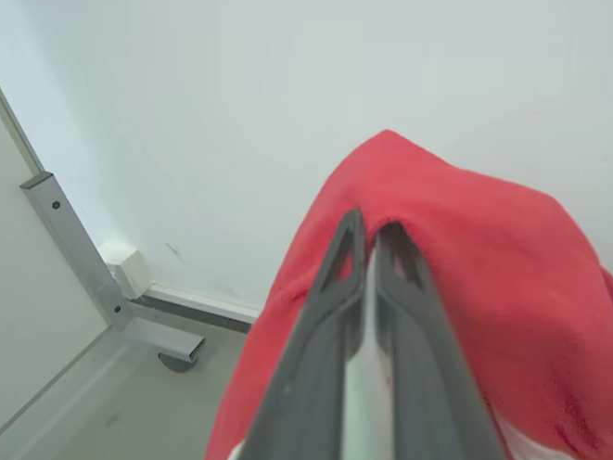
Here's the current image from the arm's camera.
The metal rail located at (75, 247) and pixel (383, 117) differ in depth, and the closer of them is pixel (383, 117).
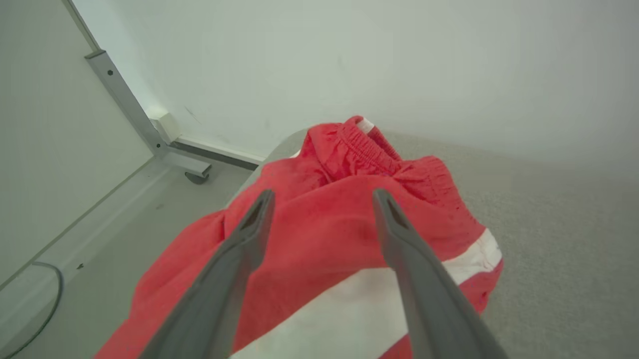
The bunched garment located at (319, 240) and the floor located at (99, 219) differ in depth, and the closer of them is the bunched garment.
